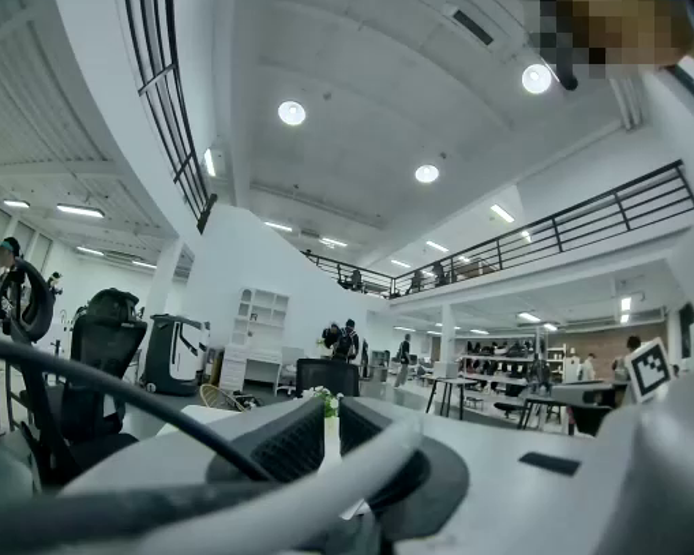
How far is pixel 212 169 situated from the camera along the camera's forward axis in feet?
17.324

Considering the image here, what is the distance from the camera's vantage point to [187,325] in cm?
227.8

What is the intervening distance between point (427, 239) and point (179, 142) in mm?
7686

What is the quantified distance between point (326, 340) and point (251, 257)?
235.1 centimetres

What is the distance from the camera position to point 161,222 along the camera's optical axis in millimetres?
2304

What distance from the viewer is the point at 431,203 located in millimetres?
6012

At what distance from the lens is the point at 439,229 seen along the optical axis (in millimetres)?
6890

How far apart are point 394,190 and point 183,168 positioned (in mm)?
5318

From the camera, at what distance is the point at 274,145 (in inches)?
194.14

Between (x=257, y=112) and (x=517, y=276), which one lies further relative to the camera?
(x=257, y=112)

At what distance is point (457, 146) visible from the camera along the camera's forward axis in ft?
13.745

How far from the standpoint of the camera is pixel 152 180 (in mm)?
1641

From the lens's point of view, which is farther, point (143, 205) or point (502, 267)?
point (502, 267)

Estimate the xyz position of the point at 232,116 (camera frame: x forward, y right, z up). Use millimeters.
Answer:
(3228, -2224, 3337)

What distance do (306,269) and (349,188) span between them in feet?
10.928

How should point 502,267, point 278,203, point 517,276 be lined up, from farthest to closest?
point 278,203
point 502,267
point 517,276

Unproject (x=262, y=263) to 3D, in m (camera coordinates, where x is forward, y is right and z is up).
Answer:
(3.990, -1.729, 0.298)
